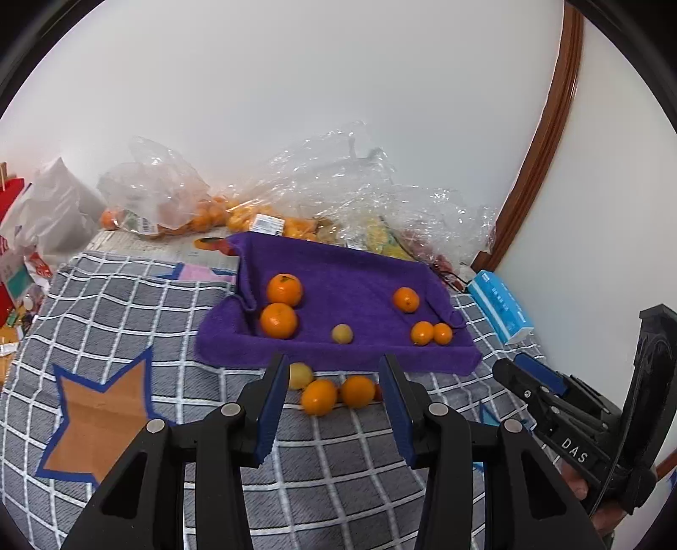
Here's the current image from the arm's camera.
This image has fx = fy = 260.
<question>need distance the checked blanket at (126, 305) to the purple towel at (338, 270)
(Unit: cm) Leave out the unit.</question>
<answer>32.1</answer>
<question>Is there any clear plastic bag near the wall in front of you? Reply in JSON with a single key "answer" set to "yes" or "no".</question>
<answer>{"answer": "yes"}</answer>
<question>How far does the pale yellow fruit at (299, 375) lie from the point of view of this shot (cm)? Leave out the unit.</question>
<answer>23.8</answer>
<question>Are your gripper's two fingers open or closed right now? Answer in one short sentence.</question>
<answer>My gripper's two fingers are open.</answer>
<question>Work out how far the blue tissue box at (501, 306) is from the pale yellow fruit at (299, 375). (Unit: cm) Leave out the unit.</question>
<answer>41.2</answer>
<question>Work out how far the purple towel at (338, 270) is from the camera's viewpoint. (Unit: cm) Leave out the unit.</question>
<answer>42.7</answer>
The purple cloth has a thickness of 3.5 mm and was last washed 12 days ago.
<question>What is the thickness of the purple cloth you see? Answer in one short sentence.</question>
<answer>The purple cloth is 3.5 mm thick.</answer>
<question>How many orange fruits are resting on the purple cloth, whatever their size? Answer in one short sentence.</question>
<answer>There are five orange fruits on the purple cloth.</answer>
